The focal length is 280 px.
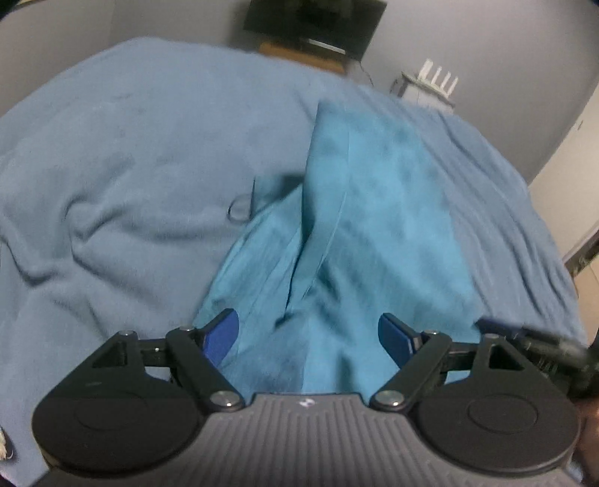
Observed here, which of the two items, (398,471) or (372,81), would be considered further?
(372,81)

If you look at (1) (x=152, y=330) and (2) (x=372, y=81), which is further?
(2) (x=372, y=81)

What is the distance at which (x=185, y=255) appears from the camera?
0.285m

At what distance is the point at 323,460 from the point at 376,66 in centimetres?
211.5

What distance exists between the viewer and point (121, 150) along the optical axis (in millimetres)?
343

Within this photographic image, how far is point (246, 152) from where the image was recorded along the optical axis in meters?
0.428

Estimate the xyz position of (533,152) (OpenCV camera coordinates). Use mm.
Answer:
(2256, -987, 1943)

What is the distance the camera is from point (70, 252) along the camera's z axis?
234 mm

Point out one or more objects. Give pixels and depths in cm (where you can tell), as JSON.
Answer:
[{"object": "light blue blanket", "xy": [112, 150], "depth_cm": 33.6}, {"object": "teal garment", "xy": [374, 232]}]

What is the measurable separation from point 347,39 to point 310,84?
3.556 feet

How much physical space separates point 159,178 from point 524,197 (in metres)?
1.061

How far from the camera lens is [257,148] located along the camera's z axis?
445mm

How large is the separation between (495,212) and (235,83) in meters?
0.756

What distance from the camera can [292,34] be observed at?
53.53 inches

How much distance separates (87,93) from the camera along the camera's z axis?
415mm

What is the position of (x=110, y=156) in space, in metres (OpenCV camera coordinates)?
(-0.282, -0.141, 0.326)

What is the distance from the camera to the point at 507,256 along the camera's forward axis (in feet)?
1.733

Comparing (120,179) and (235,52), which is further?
(235,52)
